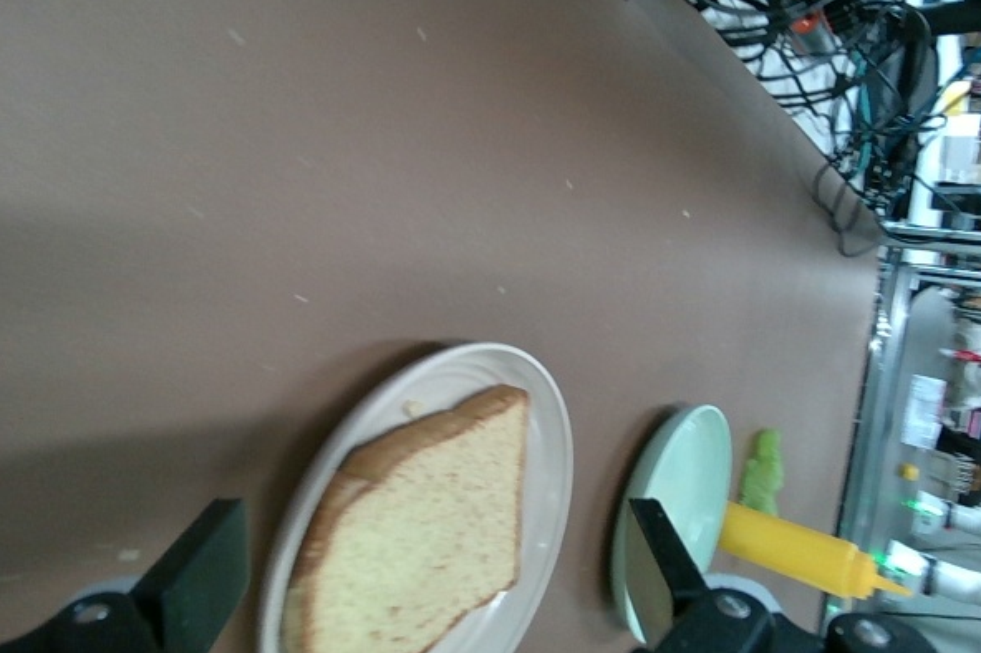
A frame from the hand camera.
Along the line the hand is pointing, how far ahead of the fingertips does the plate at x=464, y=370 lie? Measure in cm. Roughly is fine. 15cm.
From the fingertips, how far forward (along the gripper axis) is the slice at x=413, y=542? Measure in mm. 113mm.
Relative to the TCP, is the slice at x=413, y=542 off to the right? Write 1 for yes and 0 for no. 0
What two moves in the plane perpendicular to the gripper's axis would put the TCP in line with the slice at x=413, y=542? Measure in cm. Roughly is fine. Left 2cm; down 7cm.
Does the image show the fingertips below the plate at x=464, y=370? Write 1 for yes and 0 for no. 1.
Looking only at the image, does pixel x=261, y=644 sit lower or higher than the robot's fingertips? Lower.
